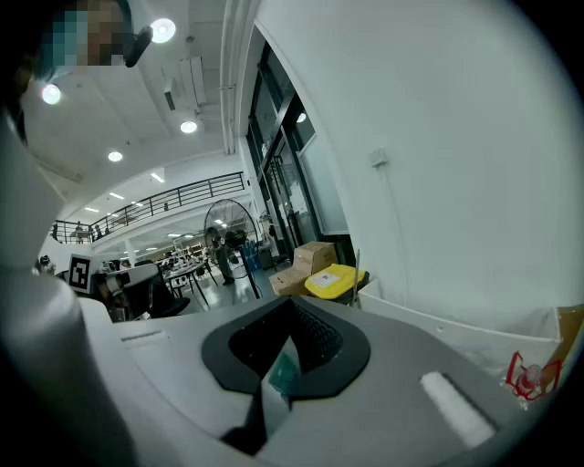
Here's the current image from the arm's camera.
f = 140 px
| depth reading for the point at (391, 177) | 1.9 ft |
| the yellow-lidded bin at (333, 281) distance to camera | 3.0 ft |
| the point at (410, 185) distance to camera | 1.7 ft |
